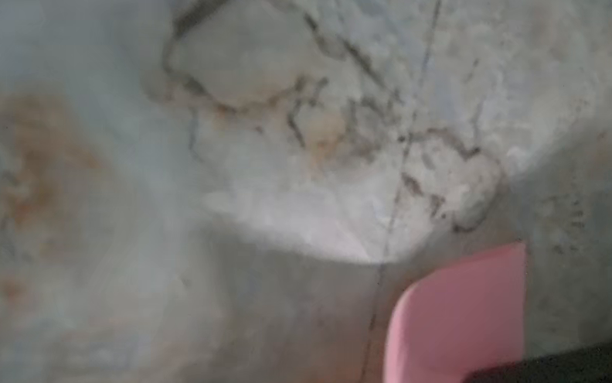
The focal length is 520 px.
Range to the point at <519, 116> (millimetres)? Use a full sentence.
Relative to the camera, the point at <519, 116> sits at a depth of 86 millimetres.
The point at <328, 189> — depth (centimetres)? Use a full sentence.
The camera is separated from the point at <328, 189> by 7.6 centimetres.
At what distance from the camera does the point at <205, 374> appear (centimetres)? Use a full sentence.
In camera coordinates, the point at <205, 374> has a depth of 7.3 centimetres.
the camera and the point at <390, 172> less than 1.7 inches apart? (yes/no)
No
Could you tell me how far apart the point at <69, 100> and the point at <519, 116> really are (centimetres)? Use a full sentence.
The vector from the point at <69, 100> to the point at <519, 116> has a length of 6.6 centimetres.
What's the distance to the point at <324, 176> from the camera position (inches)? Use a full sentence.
The depth of the point at <324, 176> is 2.9 inches.
